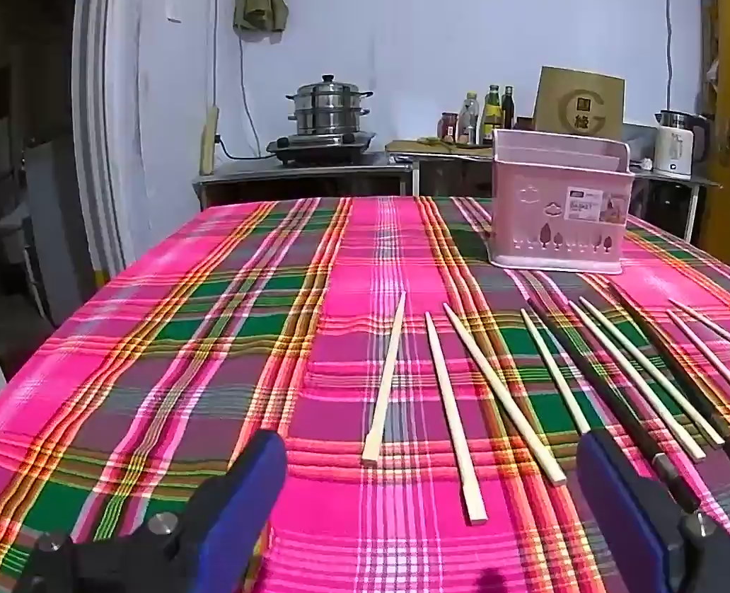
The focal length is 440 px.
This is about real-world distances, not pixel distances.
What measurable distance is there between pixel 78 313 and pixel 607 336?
0.484 meters

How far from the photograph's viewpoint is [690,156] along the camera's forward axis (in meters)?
1.119

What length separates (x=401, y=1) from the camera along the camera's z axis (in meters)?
1.476

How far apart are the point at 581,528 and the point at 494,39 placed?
1.804 m

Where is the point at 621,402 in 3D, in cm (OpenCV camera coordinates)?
(14.8, 6.2, 21.7)

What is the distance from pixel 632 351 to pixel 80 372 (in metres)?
0.409

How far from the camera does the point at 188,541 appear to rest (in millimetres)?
66

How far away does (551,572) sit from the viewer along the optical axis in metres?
0.131

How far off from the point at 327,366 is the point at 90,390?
173 millimetres

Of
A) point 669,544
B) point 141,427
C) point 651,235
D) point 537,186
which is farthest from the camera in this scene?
point 651,235

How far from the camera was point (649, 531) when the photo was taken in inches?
2.30

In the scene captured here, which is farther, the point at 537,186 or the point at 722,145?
the point at 722,145

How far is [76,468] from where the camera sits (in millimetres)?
190

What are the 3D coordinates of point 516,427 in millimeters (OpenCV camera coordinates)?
(78, 69, 212)

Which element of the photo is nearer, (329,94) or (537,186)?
(537,186)

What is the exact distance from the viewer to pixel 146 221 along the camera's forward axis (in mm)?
1169

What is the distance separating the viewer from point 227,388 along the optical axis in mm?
258

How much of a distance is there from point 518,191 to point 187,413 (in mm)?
347

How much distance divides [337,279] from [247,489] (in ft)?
1.085

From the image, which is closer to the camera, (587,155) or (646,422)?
(646,422)

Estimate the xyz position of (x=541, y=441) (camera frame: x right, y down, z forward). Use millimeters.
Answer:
(88, 74, 198)

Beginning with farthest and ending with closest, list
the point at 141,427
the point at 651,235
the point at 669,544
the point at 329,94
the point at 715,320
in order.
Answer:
the point at 329,94
the point at 651,235
the point at 715,320
the point at 141,427
the point at 669,544

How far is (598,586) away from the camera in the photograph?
12.0cm
